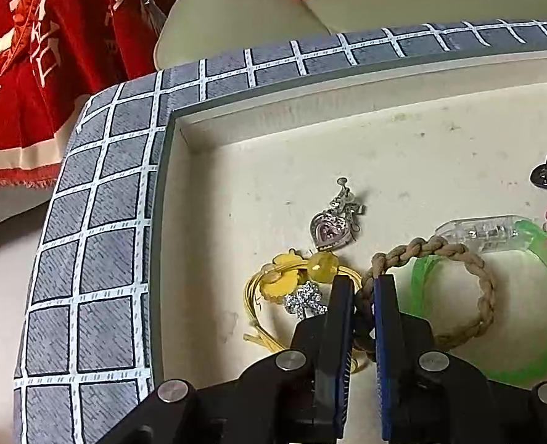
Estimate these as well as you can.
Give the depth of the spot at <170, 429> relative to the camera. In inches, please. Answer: 2.4 inches
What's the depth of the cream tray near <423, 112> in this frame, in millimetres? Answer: 211 millimetres
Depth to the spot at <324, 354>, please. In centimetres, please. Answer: 8.3 centimetres
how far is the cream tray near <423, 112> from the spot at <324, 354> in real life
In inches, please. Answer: 7.1 inches
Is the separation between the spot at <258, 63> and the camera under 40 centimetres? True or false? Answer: true
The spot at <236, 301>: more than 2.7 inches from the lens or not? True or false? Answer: true
